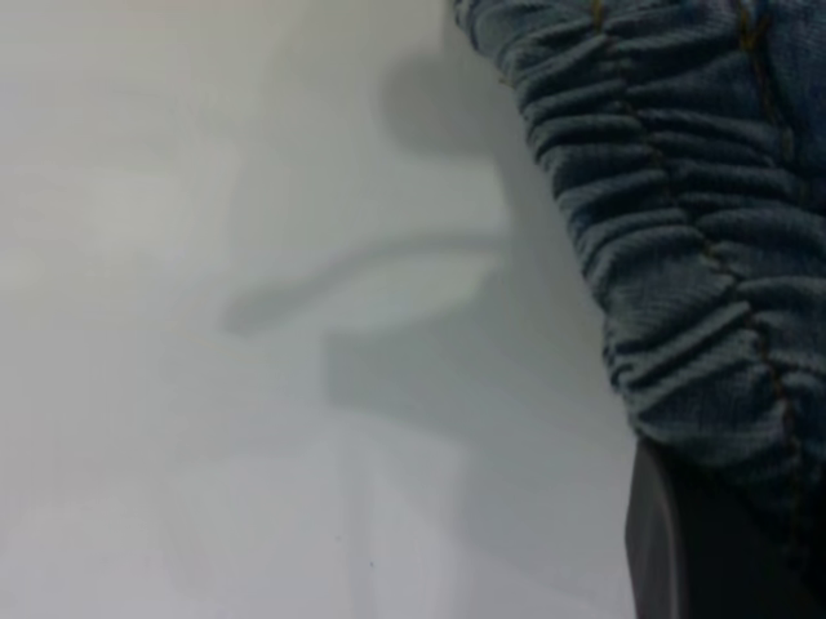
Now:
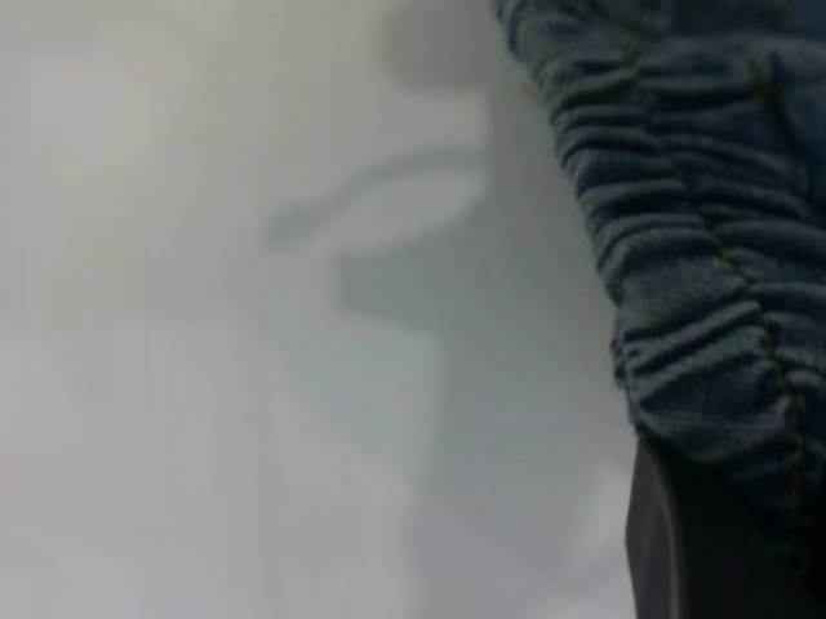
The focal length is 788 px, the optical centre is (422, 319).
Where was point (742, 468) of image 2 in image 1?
on the gripper
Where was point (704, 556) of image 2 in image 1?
on the gripper
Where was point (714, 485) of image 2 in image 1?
on the gripper
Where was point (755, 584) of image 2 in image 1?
on the gripper
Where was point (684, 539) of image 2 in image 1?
on the gripper
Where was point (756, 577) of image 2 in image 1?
on the gripper
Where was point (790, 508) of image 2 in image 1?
on the gripper
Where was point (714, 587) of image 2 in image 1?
on the gripper
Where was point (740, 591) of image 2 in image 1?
on the gripper
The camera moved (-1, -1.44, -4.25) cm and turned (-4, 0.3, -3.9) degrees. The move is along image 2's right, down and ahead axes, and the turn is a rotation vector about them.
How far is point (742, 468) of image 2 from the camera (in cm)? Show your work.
Same point in image 1: it moves with the camera, so can't triangulate
Estimated depth ≈ 11.8 cm
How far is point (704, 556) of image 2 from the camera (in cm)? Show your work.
Same point in image 1: it moves with the camera, so can't triangulate
Estimated depth ≈ 9.3 cm
